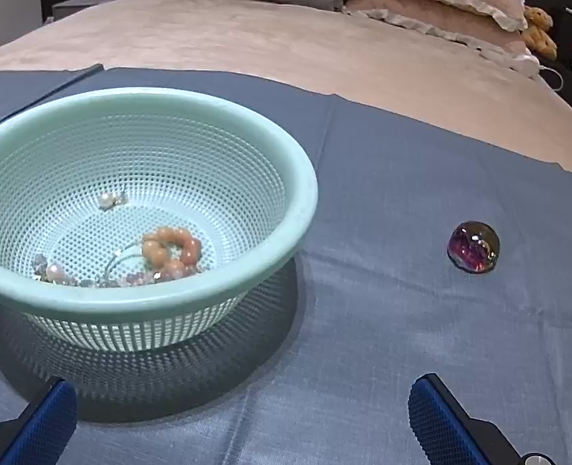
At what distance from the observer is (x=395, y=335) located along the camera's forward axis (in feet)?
0.782

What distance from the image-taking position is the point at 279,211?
22.2cm

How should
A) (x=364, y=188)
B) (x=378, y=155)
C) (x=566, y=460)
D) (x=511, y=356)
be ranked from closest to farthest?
(x=566, y=460) < (x=511, y=356) < (x=364, y=188) < (x=378, y=155)

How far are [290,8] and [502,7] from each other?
2.333 feet

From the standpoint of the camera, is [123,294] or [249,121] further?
[249,121]

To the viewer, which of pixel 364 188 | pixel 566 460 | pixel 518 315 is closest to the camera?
pixel 566 460

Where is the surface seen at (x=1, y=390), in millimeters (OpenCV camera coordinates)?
(-147, 82, 166)

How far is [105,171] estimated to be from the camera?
0.934 ft

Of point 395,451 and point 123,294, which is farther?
point 395,451

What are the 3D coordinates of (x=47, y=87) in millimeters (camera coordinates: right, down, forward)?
(-320, -207, 474)

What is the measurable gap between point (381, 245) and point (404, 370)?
0.352ft

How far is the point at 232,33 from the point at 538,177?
0.621 m

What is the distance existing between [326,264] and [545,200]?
0.306 meters

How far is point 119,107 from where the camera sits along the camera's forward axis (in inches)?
10.71

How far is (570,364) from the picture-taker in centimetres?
23.6

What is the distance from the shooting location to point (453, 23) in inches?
46.92

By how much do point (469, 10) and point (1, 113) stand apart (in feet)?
4.422

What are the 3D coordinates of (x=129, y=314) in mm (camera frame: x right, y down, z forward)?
(-55, 28, 135)

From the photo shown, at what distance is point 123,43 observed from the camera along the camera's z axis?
66.6 centimetres

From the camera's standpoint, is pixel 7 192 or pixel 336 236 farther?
pixel 336 236

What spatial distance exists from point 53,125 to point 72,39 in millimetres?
624

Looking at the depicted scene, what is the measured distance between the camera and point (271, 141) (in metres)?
0.251

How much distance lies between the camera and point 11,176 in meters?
0.218
